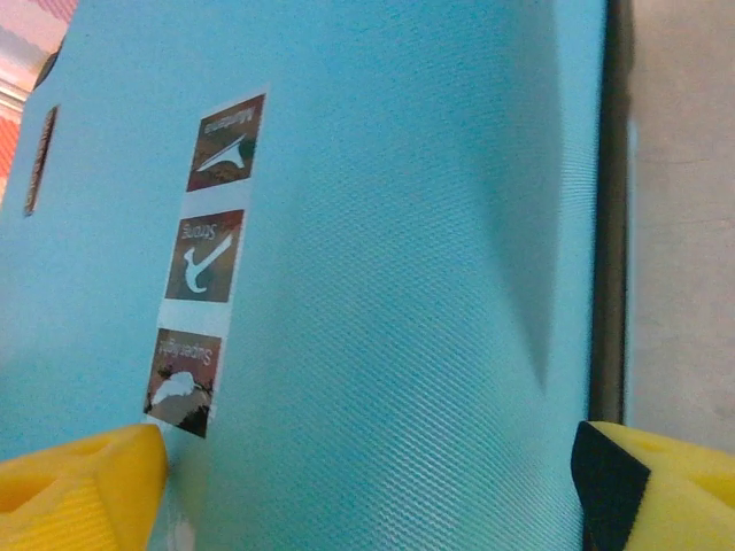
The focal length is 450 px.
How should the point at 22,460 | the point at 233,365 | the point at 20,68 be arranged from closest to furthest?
1. the point at 22,460
2. the point at 233,365
3. the point at 20,68

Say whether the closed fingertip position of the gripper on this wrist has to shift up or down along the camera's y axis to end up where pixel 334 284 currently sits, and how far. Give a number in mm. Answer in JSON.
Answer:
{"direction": "up", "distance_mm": 34}

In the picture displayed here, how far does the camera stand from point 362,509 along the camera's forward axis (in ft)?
0.271

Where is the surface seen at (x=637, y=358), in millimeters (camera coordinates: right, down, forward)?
(143, 42, 233)

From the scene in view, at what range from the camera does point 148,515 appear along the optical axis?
3.46 inches

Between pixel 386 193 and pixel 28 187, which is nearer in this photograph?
pixel 386 193

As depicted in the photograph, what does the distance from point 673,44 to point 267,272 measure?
29.4 centimetres

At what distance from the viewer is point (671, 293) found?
0.231 meters

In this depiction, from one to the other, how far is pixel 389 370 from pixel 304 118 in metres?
0.058

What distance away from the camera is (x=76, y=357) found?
0.141 m

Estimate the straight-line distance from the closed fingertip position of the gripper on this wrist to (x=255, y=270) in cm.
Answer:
4.4

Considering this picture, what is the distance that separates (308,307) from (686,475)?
69mm

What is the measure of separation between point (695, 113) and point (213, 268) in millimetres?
274

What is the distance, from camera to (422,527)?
0.276ft

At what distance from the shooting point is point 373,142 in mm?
95

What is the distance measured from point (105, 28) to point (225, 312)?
0.567ft

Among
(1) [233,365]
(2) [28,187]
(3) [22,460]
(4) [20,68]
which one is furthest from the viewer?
(4) [20,68]

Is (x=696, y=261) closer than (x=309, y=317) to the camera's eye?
No

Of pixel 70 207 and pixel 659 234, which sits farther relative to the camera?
pixel 659 234

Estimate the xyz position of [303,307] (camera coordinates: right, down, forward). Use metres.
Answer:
(-0.012, 0.006, 0.092)

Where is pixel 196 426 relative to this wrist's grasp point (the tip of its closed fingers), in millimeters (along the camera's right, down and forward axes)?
(-37, -3, 3)

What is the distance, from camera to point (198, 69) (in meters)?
0.134

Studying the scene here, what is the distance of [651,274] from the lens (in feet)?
0.783

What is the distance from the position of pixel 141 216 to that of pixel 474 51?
10.2 centimetres

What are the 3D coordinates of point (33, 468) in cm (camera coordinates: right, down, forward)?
(-5.3, 3.1, 7.2)

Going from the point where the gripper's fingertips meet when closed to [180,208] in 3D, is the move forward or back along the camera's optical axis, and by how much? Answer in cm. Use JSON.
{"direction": "forward", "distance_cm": 2.8}

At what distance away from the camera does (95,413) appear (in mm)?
125
